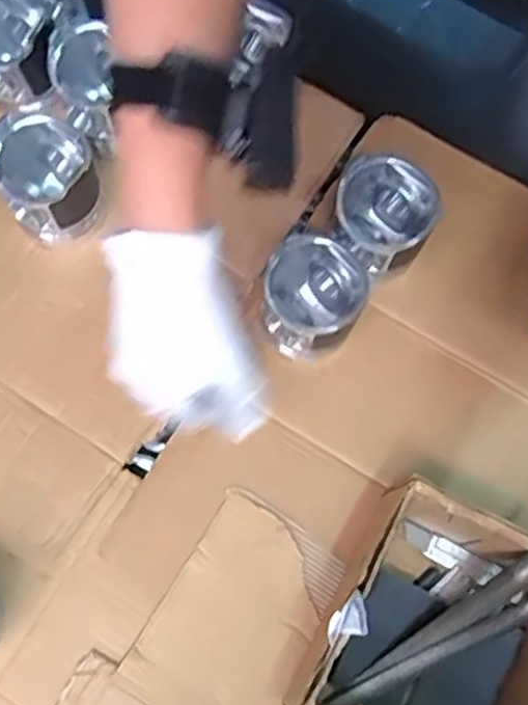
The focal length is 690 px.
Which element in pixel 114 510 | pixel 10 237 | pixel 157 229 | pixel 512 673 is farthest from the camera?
pixel 10 237

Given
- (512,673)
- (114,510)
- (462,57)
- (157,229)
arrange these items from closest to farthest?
1. (157,229)
2. (512,673)
3. (114,510)
4. (462,57)

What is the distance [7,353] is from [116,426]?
11.9cm

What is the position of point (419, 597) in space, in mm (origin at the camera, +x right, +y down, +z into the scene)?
(128, 202, 553)

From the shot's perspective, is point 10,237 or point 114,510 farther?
point 10,237

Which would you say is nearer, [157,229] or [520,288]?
[157,229]

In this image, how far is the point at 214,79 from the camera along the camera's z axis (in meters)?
0.370

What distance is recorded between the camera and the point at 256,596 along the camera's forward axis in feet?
1.825

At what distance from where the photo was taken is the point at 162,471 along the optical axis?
1.932 ft

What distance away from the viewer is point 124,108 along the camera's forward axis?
363 millimetres

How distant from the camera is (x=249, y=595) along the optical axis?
55.6cm

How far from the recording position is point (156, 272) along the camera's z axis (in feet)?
1.265

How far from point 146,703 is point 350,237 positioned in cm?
42.0

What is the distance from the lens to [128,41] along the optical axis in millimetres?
357

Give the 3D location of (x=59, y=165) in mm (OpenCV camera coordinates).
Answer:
(-182, -162, 630)

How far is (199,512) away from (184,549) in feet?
0.113

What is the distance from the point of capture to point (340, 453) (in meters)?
0.613

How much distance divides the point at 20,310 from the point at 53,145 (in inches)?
5.72

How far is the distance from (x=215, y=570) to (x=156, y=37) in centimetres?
39.2

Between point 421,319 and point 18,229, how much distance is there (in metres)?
0.386

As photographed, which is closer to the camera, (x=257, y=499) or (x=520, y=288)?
(x=257, y=499)

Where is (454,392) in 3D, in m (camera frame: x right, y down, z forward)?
(0.171, 0.039, 0.634)

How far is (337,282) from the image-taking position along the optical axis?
0.595 meters
